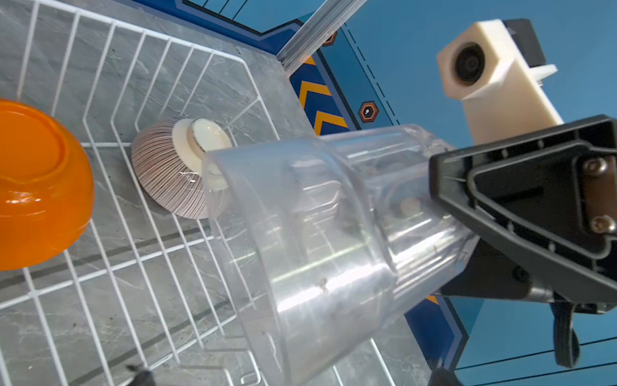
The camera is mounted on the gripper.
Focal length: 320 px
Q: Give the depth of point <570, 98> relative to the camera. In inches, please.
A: Approximately 22.1in.
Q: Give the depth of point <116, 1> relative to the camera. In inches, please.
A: Approximately 17.8in.
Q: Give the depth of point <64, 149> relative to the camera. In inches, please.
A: Approximately 8.4in.
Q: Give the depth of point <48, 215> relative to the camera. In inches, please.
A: Approximately 7.9in.
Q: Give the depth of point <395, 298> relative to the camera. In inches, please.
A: Approximately 4.6in.
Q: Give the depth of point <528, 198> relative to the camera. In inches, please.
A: Approximately 5.9in.
